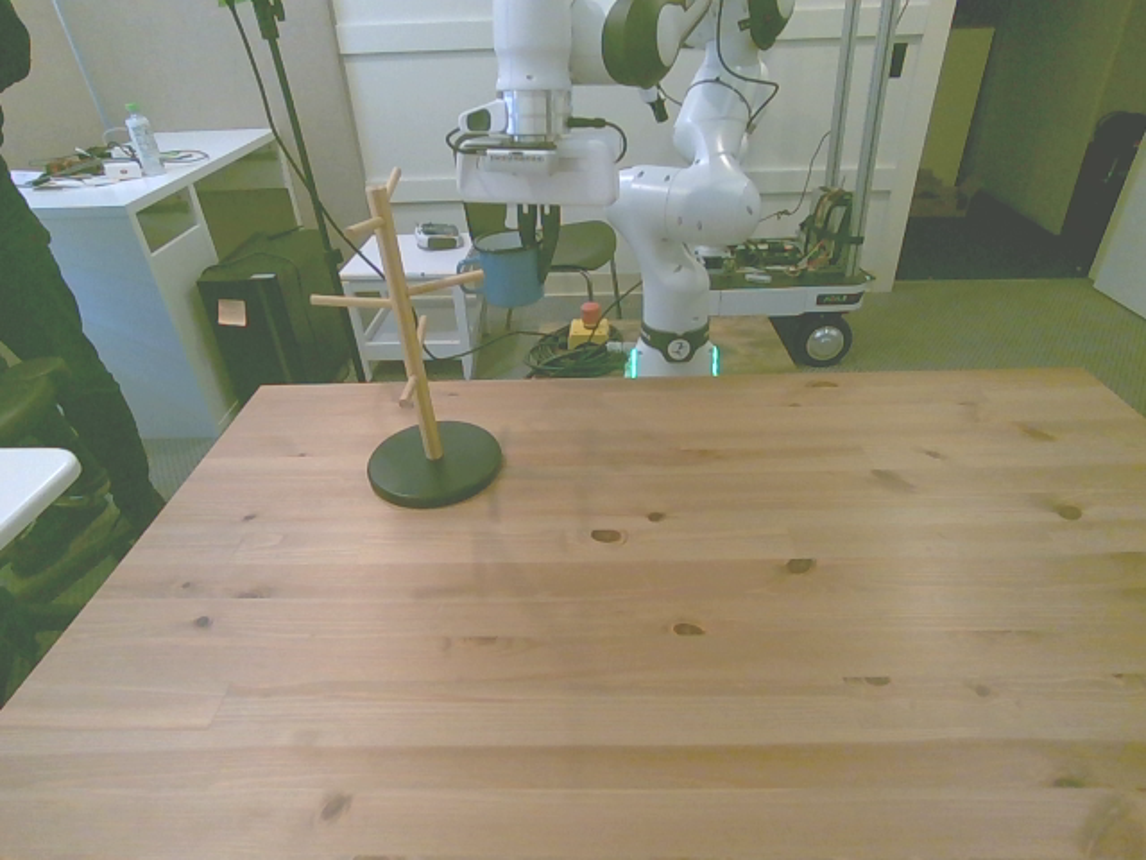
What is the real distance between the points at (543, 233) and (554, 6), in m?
0.242
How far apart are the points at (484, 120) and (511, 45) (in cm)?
8.6
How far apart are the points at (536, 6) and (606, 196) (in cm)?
20.5
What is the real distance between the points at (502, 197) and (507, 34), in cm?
17.6
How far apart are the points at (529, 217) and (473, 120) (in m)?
0.126
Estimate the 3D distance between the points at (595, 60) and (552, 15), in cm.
7.8
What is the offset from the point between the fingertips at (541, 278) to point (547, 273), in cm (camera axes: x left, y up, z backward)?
-0.7, 0.4, 1.2
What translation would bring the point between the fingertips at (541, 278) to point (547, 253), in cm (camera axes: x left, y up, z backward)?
-0.8, 2.5, 2.8
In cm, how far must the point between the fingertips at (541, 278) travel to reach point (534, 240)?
5.2
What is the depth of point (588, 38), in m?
0.780
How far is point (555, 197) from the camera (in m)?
0.828
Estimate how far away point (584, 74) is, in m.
0.815
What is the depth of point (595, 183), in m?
0.808
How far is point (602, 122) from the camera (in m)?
0.788
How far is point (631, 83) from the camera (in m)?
0.801
